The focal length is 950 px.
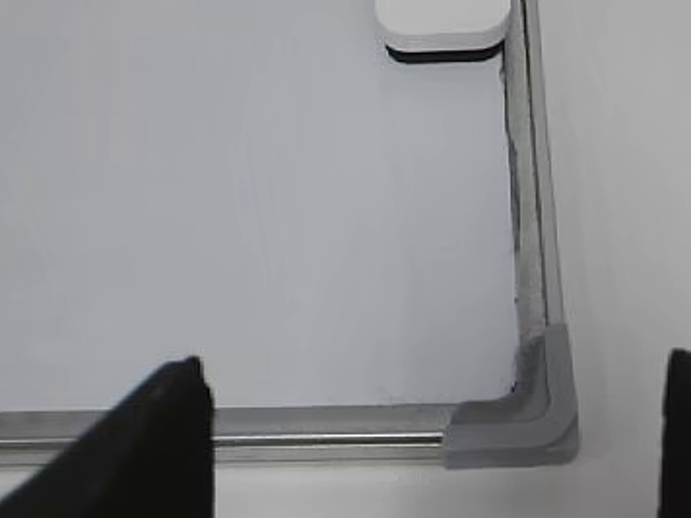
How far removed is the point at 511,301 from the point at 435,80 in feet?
0.395

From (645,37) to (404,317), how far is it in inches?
7.19

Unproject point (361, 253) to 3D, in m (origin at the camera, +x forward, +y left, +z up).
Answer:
(0.383, -0.007, 0.002)

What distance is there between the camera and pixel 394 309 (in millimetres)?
366

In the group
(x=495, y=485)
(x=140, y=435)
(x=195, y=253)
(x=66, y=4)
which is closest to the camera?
(x=140, y=435)

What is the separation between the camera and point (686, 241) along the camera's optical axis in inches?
14.50

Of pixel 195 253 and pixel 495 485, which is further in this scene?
pixel 195 253

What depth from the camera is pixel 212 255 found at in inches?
15.40

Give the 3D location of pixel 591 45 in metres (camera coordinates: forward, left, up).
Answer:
(0.430, -0.114, 0.099)

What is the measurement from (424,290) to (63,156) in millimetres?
174

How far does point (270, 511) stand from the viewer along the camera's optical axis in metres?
0.333

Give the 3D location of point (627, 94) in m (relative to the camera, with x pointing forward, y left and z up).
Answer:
(0.412, -0.126, 0.073)

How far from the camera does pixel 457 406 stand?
337 millimetres

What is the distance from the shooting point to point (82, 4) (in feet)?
1.581

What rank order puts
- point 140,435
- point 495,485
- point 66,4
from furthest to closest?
point 66,4
point 495,485
point 140,435

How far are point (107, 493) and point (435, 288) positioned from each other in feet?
0.932

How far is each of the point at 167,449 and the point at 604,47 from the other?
371 millimetres

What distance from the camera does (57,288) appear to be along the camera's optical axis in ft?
1.286

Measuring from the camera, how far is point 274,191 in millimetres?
405

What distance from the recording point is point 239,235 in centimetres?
39.5

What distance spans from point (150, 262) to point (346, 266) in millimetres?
79

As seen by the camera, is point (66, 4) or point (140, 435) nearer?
point (140, 435)

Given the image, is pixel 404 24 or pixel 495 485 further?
pixel 404 24
